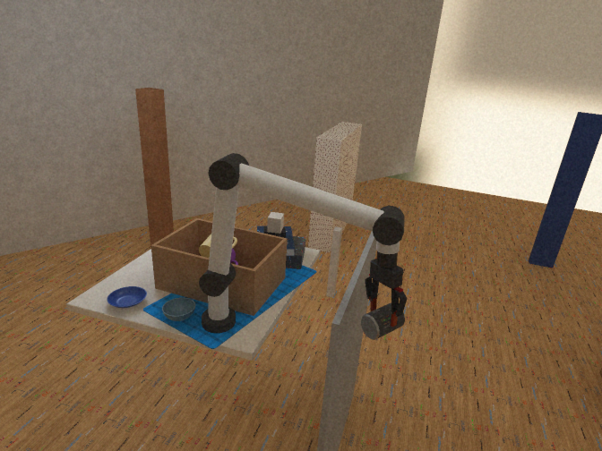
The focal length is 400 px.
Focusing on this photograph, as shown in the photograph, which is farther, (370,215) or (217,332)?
(217,332)

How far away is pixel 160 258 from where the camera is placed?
4.583 ft

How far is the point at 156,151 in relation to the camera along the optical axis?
261.8 cm

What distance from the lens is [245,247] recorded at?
1569 mm

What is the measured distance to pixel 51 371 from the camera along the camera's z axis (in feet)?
7.03

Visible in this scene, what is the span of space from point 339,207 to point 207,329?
577mm

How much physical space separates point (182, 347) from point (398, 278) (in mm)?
1675

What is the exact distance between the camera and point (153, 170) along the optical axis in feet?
8.76

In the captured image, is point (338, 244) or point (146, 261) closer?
point (146, 261)

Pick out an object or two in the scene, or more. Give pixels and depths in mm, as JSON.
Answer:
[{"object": "box", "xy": [275, 222], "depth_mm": 1607}, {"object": "bowl", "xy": [178, 309], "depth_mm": 1347}, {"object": "can", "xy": [380, 322], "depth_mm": 1091}]

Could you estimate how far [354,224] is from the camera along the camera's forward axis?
1037mm

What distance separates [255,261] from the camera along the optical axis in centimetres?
157.6

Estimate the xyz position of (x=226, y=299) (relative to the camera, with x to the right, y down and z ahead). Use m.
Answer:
(-0.224, 0.224, 1.248)

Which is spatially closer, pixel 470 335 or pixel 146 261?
pixel 146 261

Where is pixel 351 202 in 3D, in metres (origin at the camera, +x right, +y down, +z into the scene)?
(0.131, -0.058, 1.031)

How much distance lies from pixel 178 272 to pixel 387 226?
75.4 centimetres

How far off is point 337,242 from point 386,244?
166.5cm

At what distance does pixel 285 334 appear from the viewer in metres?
2.48
